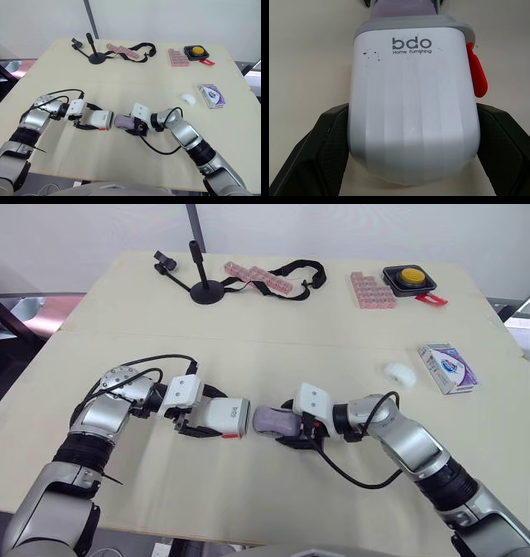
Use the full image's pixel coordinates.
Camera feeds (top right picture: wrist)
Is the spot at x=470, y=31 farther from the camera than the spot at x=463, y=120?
Yep
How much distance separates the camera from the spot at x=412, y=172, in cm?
The depth is 6.8 cm.
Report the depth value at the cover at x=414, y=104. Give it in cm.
7.3 cm.
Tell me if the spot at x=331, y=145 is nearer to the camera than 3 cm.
Nope
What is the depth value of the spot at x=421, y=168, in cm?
About 6.8 cm.
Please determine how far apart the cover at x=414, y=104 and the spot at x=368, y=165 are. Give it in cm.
About 3.1 cm.
